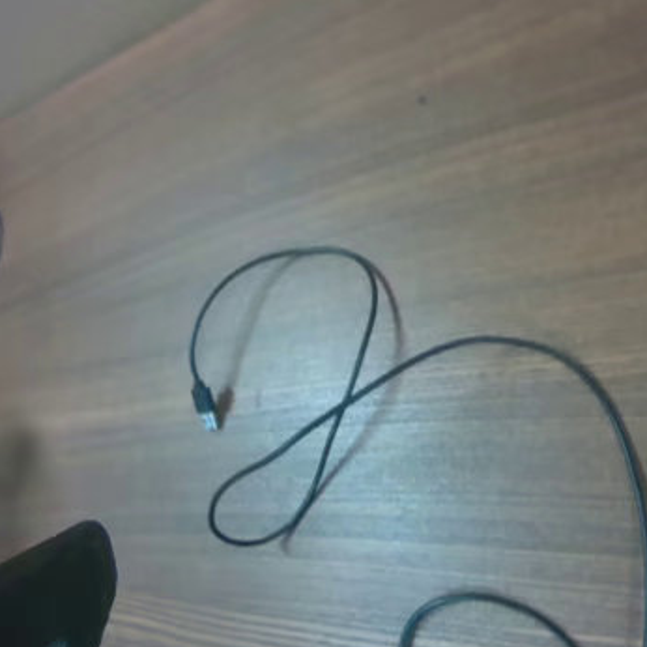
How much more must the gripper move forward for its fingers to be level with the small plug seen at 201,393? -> 0.300 meters
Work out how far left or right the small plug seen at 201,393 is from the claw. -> 0.150 meters left
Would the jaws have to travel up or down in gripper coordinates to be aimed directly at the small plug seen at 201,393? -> down
